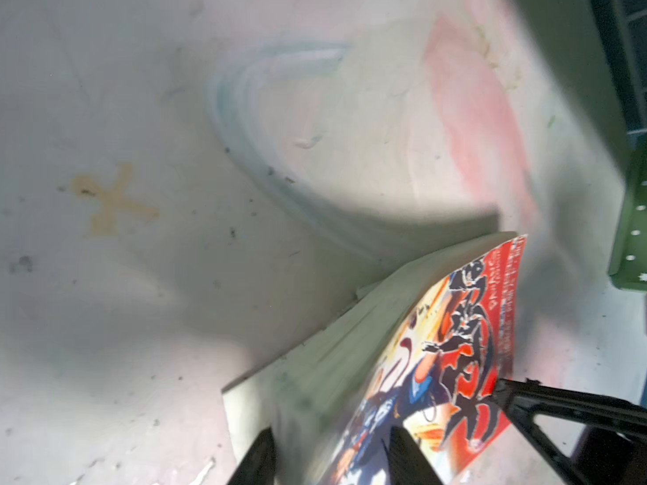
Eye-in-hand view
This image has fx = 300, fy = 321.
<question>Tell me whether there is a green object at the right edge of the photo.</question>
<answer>Yes, there is.</answer>
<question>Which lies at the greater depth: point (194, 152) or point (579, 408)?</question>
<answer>point (579, 408)</answer>
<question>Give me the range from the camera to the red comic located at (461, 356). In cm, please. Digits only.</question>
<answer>17.2</answer>
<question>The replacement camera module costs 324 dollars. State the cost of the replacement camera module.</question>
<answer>The replacement camera module costs 324 dollars.</answer>
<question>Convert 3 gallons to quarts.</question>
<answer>12 quarts</answer>
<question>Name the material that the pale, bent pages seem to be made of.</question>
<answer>Paper</answer>
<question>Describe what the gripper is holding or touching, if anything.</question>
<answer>The gripper is touching a colorful illustrated comic book.</answer>
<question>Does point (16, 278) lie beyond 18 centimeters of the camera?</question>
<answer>No.</answer>
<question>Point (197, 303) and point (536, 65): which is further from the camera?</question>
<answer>point (536, 65)</answer>
